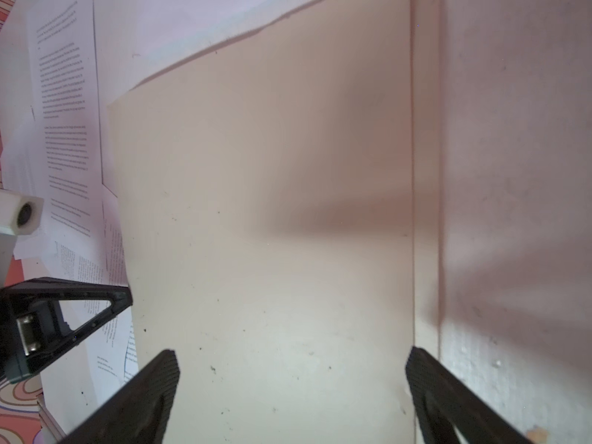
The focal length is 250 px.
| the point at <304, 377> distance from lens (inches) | 6.0 |
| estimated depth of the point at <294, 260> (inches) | 5.8 |
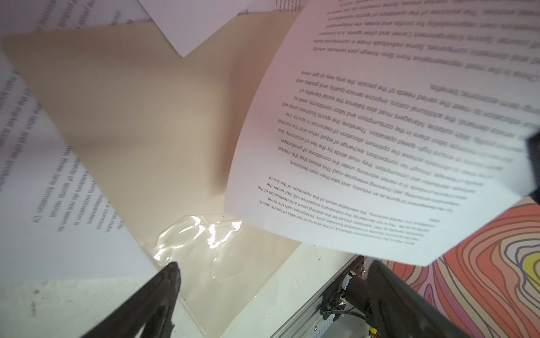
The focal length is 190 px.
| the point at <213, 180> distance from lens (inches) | 7.8 |
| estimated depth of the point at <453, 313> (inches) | 22.8 |
